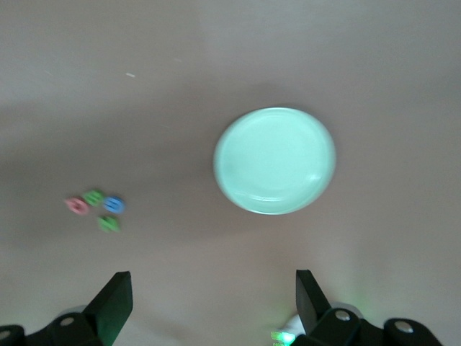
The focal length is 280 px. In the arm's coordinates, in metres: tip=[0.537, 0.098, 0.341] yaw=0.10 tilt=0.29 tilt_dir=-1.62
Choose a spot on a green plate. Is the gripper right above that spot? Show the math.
Green plate: at (276, 158)
Where the gripper would land: (231, 131)
Gap right in the picture ≈ 0.078 m
Gap up in the picture ≈ -0.051 m
Picture right, in the arm's axes = (cos(yaw), sin(yaw)) = (cos(0.10), sin(0.10)) = (0.995, 0.100)
Picture up, in the arm's axes = (-sin(yaw), cos(yaw)) = (-0.100, 0.995)
Move = gap right × picture right + gap up × picture up = 0.078 × (0.995, 0.100) + (-0.051) × (-0.100, 0.995) = (0.083, -0.043) m
New position = tip + move = (0.537, 0.098) + (0.083, -0.043) = (0.620, 0.055) m
Distance to move = √(0.083² + (-0.043)²) = 0.093 m
Lined up (within 0.02 m)? 0.093 ≥ 0.02, so no
